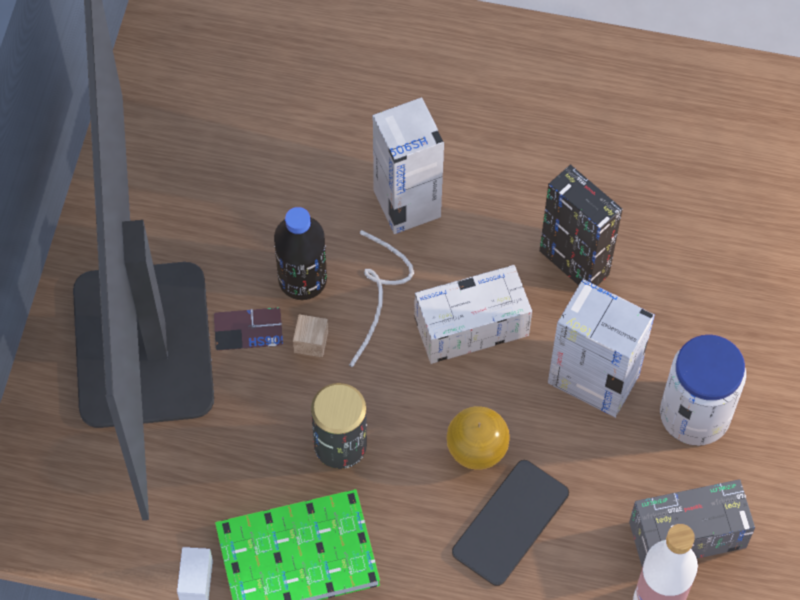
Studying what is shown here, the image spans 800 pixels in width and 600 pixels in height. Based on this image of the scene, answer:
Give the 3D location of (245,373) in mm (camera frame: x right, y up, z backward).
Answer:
(-196, -93, -2724)

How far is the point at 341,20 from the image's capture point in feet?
9.716

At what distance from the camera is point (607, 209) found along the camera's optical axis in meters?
2.625

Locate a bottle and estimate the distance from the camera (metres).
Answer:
[668, 567], 2.430 metres

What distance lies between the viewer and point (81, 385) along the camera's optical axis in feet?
8.874

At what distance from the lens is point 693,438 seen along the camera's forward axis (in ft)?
8.722

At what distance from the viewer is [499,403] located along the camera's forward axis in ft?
8.881

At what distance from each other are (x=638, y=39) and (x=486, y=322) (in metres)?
0.522

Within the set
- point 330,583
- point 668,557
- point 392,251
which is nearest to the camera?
point 668,557

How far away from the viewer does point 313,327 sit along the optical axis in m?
2.712

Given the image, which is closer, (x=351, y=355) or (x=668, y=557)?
(x=668, y=557)

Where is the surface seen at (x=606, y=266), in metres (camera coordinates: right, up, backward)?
(0.265, 0.043, -2.749)

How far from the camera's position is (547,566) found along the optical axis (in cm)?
261.1

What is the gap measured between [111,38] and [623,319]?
2.760 ft

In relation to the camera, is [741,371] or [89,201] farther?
[89,201]

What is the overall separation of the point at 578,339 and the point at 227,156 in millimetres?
585

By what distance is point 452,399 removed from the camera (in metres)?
2.709

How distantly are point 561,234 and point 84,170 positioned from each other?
25.44 inches
